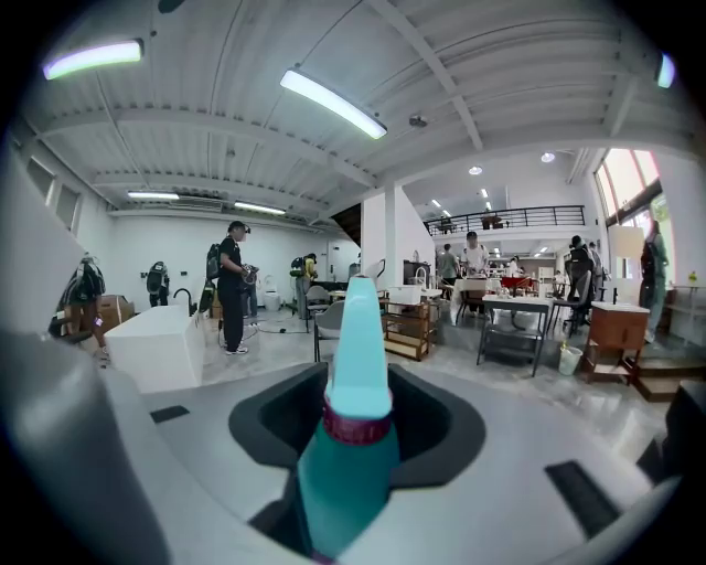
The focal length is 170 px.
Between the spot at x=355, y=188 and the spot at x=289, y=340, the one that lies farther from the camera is the spot at x=355, y=188.
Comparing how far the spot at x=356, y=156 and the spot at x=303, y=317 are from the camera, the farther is the spot at x=303, y=317.
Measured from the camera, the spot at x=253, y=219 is 4.1 meters away.
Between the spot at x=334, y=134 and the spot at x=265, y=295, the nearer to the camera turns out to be the spot at x=334, y=134.
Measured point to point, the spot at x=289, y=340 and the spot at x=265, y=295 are 2.6 meters apart.
